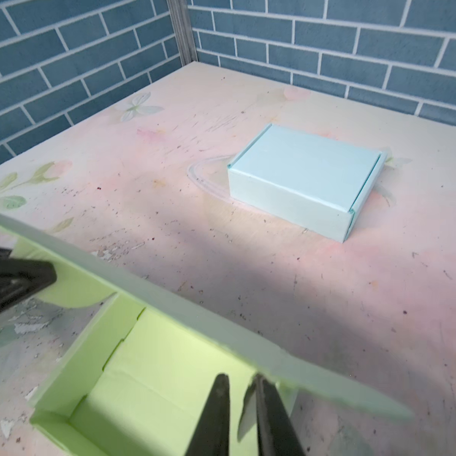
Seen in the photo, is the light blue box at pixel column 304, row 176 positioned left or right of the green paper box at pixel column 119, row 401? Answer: Right.
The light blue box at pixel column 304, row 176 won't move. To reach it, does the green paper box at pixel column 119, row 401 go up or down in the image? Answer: Up.
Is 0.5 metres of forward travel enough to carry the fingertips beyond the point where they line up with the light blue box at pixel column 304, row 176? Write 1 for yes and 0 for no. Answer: 1
